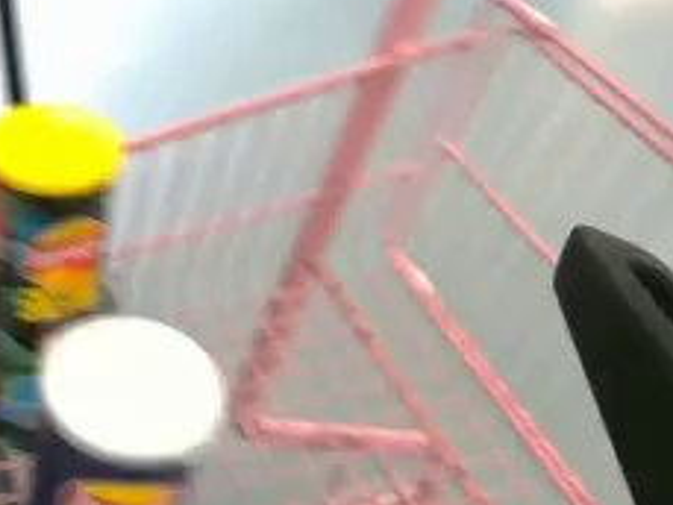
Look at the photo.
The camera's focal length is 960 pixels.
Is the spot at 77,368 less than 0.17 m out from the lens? No.
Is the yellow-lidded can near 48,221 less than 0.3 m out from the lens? No.
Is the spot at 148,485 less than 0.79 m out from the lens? Yes.
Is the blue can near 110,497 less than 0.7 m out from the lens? Yes.
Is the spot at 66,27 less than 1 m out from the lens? No.
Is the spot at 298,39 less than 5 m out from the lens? Yes.
